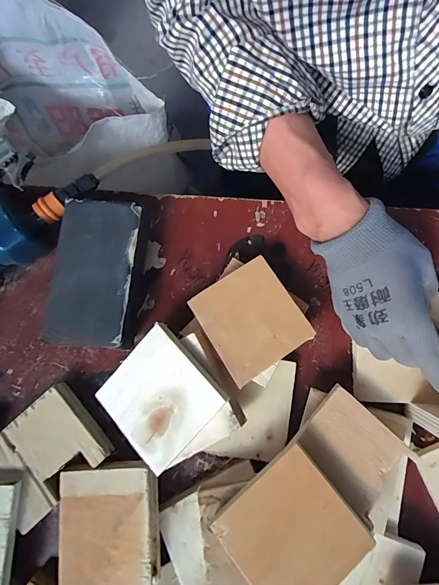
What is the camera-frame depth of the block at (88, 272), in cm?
33.1
